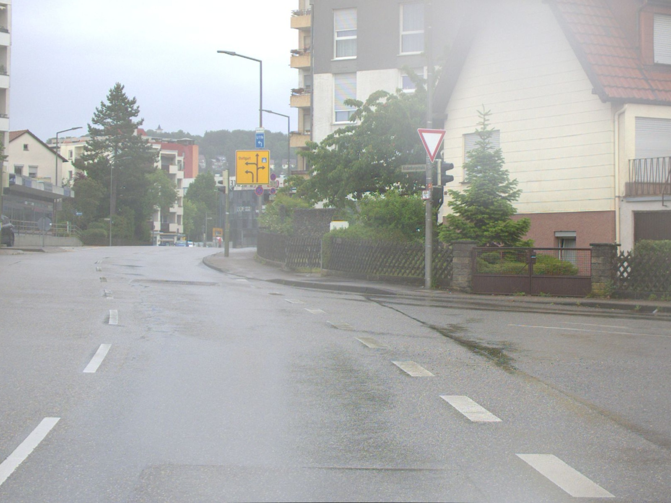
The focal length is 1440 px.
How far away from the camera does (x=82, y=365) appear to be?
1429 cm

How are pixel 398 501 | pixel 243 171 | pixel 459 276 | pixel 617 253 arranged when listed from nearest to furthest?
pixel 398 501 < pixel 617 253 < pixel 459 276 < pixel 243 171

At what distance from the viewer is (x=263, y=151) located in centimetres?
6244

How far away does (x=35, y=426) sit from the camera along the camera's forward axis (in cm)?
1055

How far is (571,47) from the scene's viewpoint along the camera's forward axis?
113 ft

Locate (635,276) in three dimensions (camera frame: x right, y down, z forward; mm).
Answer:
(5980, 497, 28585)

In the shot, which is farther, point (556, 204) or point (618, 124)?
point (556, 204)

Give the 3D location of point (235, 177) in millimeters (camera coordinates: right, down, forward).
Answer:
(-4350, -3181, 62475)

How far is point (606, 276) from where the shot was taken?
28.8 m

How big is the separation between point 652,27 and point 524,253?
20.8 ft

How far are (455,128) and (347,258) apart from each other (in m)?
5.87

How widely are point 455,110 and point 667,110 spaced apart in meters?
7.45

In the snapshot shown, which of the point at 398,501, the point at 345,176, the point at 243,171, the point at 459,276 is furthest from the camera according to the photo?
the point at 243,171

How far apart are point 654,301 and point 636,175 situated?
5267 mm

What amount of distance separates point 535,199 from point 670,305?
976 centimetres

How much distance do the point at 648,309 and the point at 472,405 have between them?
15.0 m

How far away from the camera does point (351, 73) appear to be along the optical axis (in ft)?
213

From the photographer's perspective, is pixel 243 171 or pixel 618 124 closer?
pixel 618 124

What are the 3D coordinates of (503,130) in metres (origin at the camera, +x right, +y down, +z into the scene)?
(3.78, -2.72, 32.43)

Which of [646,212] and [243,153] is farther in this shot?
[243,153]

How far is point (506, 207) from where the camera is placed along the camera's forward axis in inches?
1254

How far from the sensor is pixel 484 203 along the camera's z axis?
3234 cm

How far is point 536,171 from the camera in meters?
35.6
